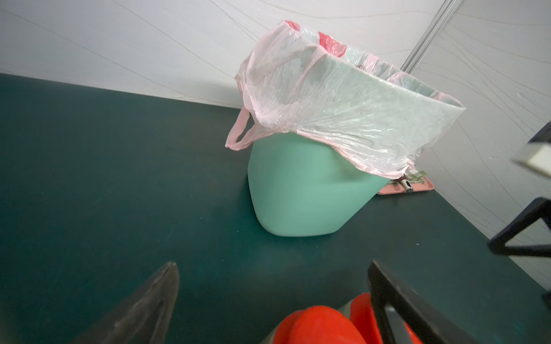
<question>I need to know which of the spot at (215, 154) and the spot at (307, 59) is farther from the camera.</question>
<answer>Looks like the spot at (215, 154).</answer>
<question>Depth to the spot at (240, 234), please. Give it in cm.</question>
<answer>It's roughly 30.7 cm from the lens.</answer>
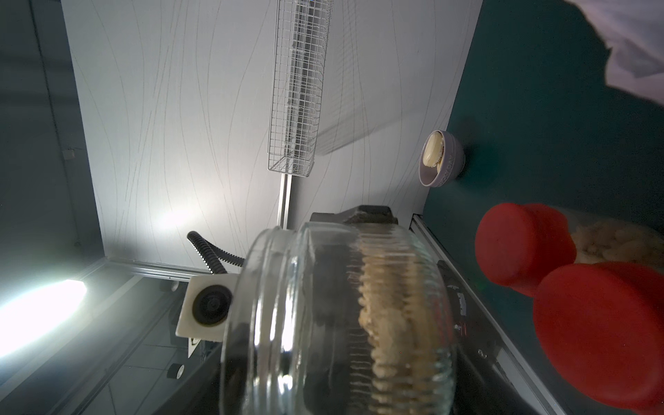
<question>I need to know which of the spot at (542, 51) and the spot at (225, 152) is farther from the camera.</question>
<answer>Looks like the spot at (225, 152).</answer>
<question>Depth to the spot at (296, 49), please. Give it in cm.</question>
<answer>It's roughly 56.5 cm from the lens.</answer>
